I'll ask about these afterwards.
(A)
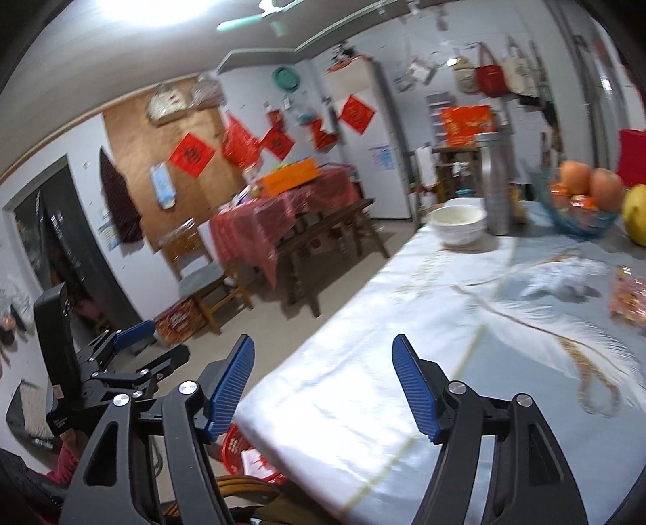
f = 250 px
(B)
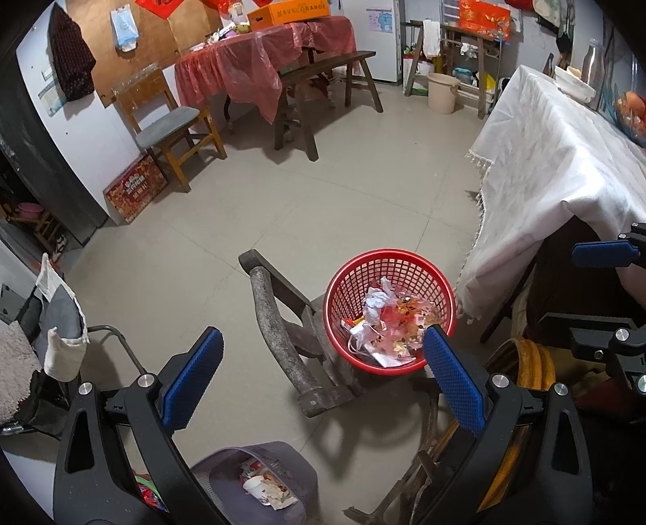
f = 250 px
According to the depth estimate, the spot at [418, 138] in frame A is 2.09 metres from the camera.
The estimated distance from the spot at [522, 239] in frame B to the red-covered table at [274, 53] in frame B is 1.21 metres.
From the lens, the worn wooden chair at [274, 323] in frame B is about 0.30 metres away.
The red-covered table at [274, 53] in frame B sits 0.84 metres from the camera.
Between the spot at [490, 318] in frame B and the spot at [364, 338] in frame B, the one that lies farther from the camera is the spot at [490, 318] in frame B.
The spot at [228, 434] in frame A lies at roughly 0.52 metres from the camera.
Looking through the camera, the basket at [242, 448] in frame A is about 0.54 metres away.
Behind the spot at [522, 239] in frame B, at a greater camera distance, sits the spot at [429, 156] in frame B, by 1.02 metres.
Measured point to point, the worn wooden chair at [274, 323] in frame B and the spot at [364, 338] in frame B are 0.14 metres apart.
